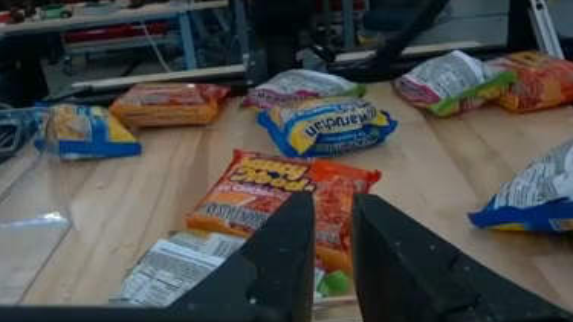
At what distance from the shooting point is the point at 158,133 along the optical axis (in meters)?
0.66

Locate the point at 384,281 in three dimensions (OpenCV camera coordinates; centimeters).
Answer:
(1.6, 2.0, 8.2)

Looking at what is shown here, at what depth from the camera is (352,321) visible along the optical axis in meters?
0.33

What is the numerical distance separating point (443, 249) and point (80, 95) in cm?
84.9

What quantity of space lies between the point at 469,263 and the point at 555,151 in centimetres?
37.1

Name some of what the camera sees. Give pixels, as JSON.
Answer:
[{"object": "orange-red packet", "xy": [283, 194]}]

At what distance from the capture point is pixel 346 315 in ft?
1.10

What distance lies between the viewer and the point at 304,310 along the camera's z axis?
0.250 ft

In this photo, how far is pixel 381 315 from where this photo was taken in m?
0.09

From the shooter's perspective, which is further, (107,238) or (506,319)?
(107,238)

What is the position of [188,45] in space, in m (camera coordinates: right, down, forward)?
(-0.599, -0.715, 3.009)

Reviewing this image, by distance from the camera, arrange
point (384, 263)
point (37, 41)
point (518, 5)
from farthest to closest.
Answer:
point (37, 41) > point (518, 5) > point (384, 263)

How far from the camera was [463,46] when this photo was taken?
0.83 metres

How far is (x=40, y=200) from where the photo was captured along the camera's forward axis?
1.700 feet

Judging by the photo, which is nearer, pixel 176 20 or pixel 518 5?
pixel 518 5

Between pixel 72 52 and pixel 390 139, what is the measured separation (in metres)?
3.26

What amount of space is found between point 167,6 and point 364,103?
2.55 meters

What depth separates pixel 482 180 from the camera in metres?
0.47
